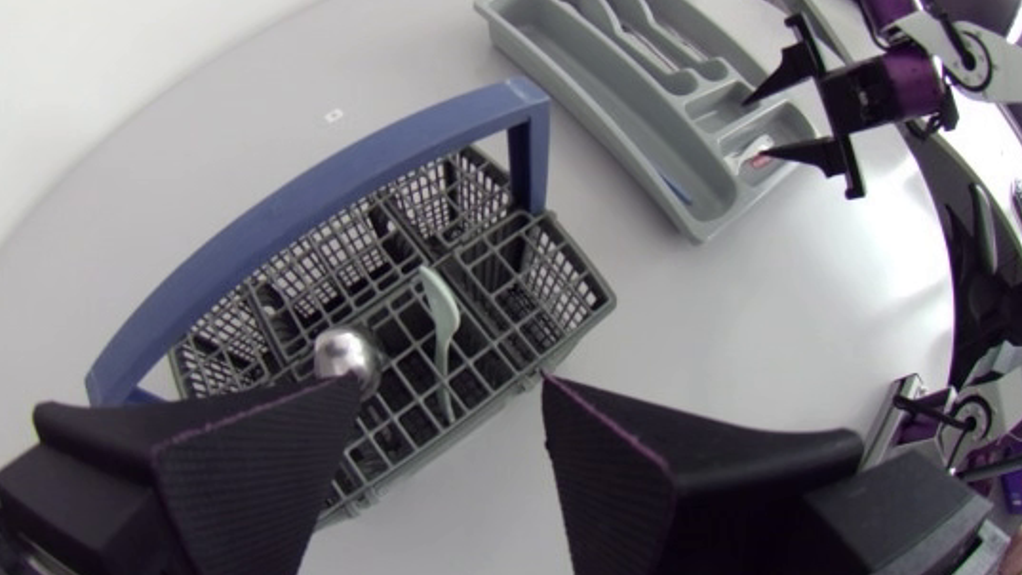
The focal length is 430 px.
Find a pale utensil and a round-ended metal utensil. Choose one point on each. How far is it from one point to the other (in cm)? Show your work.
Pale utensil: at (446, 313), depth: about 18.0 cm
Round-ended metal utensil: at (343, 355), depth: about 17.3 cm
Difference in the image plane: about 4.7 cm
Depth difference = 18.0 - 17.3 = 0.7 cm
Straight-line distance = sqrt(difference in the image plane^2 + depth difference^2) = sqrt(4.7^2 + 0.7^2) = 4.8 cm
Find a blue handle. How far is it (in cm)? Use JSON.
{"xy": [324, 191], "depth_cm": 12.1}
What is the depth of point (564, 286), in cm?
21.9
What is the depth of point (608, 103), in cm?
42.6
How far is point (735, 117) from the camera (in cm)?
41.1
